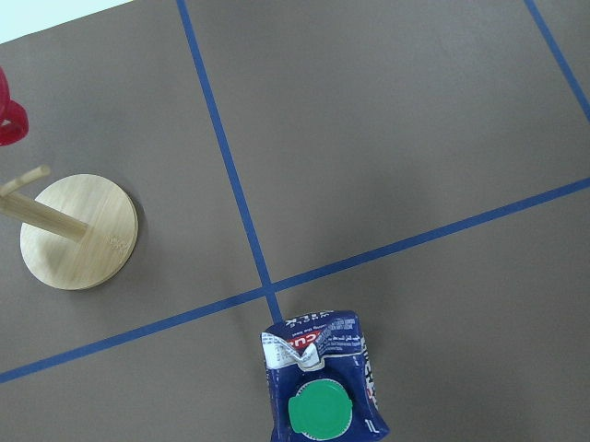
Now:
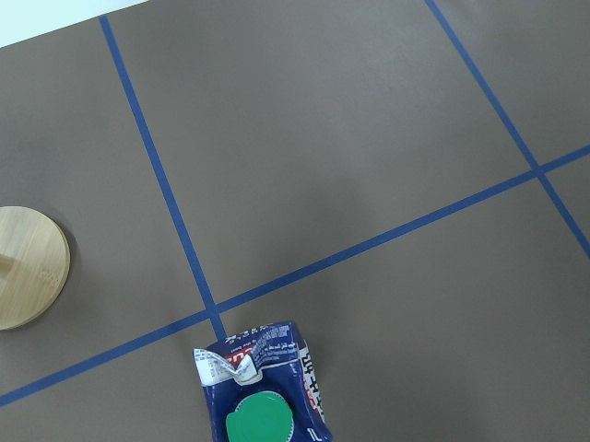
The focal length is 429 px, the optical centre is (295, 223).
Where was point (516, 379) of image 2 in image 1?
[573, 387]
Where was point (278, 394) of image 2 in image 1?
[339, 383]
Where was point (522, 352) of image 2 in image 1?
[582, 359]
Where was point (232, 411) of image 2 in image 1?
[294, 394]
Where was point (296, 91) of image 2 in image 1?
[365, 73]
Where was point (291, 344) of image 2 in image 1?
[356, 338]
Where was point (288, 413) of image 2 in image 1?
[347, 403]
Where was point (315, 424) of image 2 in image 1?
[374, 417]
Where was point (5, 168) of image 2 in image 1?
[81, 136]
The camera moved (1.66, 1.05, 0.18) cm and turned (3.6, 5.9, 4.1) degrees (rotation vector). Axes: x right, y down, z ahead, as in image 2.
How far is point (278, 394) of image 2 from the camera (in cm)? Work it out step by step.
Match in image 1: (339, 383)
Lens distortion: small
Without the rotation = (339, 383) rotated by (-3.6, -5.9, -4.1) degrees = (308, 411)
Disparity in x = 308 - 278 = 30 px
Pixels from centre = 308 - 295 = 13 px
Depth = (focal length · move right - pixels from centre · move ahead) / disparity = (429 · 1.66 - 13 · 0.18) / 30 = (712.14 - 2.34) / 30 = 709.8 / 30 = 23.7 cm
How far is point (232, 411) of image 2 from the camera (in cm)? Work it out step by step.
Match in image 1: (294, 394)
Lens distortion: small
Without the rotation = (294, 394) rotated by (-3.6, -5.9, -4.1) degrees = (263, 428)
Disparity in x = 263 - 232 = 31 px
Pixels from centre = 263 - 295 = -32 px
Depth = (focal length · move right - pixels from centre · move ahead) / disparity = (429 · 1.66 - (-32) · 0.18) / 31 = (712.14 - (-5.76)) / 31 = 717.9 / 31 = 23.2 cm
